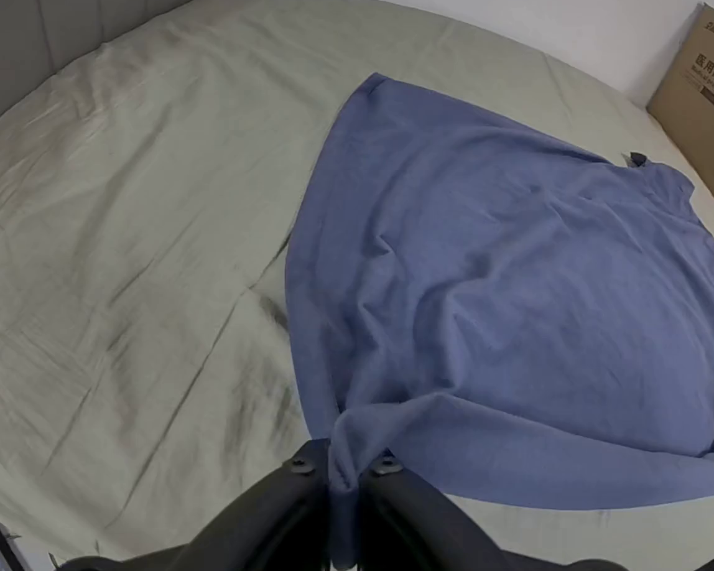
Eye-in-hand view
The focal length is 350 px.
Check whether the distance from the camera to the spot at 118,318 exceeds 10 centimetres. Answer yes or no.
Yes.
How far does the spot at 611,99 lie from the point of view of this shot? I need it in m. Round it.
About 0.72 metres.
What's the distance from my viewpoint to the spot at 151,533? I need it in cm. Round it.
About 12 centimetres.
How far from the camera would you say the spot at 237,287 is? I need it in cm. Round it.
About 21 centimetres.
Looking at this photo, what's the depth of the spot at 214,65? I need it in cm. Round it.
About 38 centimetres.
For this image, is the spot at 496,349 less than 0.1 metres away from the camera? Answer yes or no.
No.
